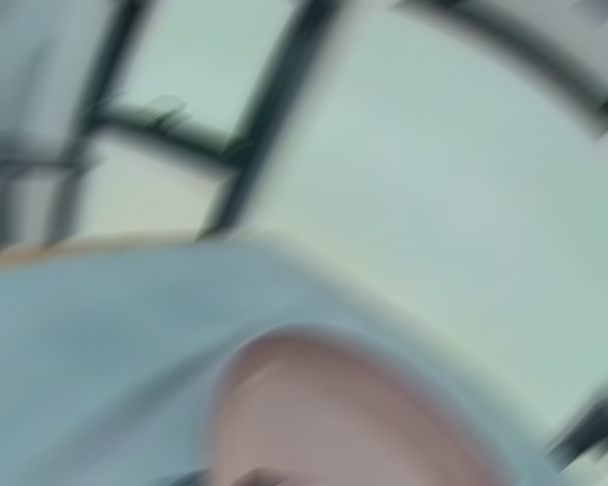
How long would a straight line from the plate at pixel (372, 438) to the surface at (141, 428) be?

Approx. 0.150 m

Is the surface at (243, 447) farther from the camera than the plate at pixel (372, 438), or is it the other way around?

The plate at pixel (372, 438)

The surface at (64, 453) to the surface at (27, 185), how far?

Approx. 1.512 m

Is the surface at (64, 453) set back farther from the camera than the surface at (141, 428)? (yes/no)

No

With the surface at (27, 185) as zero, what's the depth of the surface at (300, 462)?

Approx. -0.842 m

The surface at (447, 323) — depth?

Approx. 0.958 m

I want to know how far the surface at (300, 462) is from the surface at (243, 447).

Approx. 0.034 m

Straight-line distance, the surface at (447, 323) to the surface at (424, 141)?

Approx. 0.599 m

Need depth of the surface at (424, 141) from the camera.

Approx. 0.980 m

